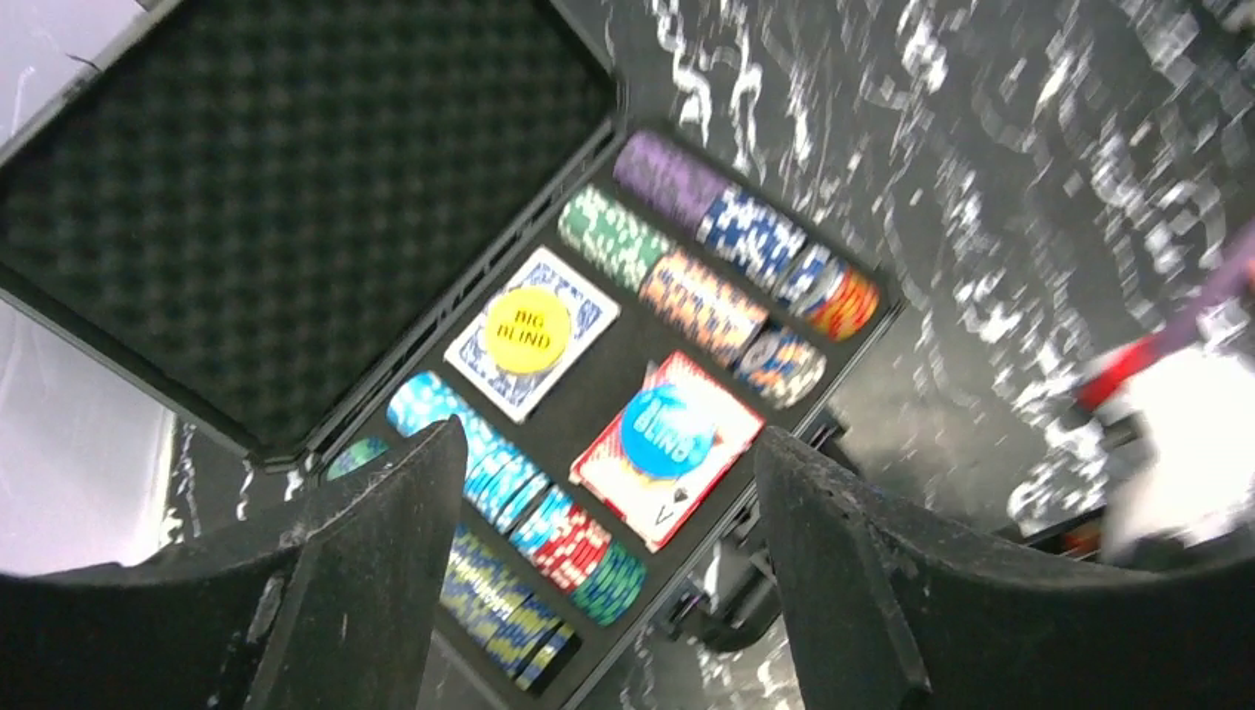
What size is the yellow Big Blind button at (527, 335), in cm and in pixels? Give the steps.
Physical size ≈ 5.1 cm
Endpoints: (527, 287), (527, 373)
Apparent size = 373 - 287 = 86 px
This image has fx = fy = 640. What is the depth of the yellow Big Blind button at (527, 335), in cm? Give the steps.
Distance from the camera = focal length * physical size / apparent size = 640 * 5.1 / 86 = 38.0 cm
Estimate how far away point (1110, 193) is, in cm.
42.4
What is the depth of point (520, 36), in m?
0.40
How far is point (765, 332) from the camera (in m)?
0.37
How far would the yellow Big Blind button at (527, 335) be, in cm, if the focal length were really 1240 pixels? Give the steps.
Distance from the camera = focal length * physical size / apparent size = 1240 * 5.1 / 86 = 73.5 cm
